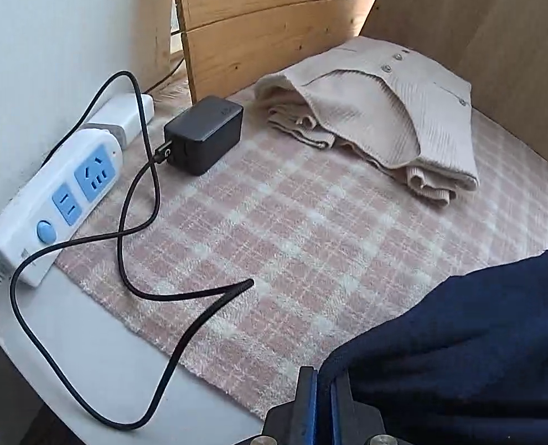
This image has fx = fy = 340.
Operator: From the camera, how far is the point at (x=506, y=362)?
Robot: 11.7 cm
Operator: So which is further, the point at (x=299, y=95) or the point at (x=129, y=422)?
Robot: the point at (x=299, y=95)
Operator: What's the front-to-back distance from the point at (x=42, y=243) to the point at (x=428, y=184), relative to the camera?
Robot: 9.4 cm
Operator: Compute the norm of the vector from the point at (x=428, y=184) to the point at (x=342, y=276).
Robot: 12.9 cm
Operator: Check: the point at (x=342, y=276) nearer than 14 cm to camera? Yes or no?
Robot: no
